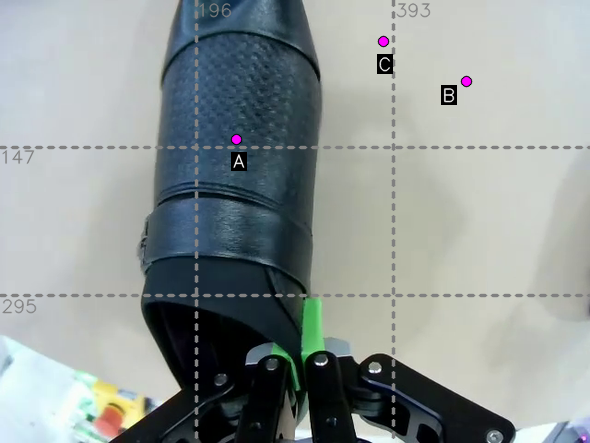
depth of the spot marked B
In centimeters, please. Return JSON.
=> {"result_cm": 18.2}
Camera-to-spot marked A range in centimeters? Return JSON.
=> {"result_cm": 12.2}
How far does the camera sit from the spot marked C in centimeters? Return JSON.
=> {"result_cm": 17.7}
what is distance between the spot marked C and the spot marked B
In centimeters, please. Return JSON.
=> {"result_cm": 6.0}
